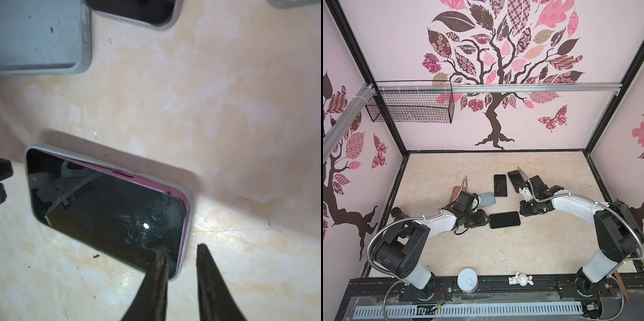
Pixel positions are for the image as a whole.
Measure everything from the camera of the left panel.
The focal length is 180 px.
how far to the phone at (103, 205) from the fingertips 0.078 m
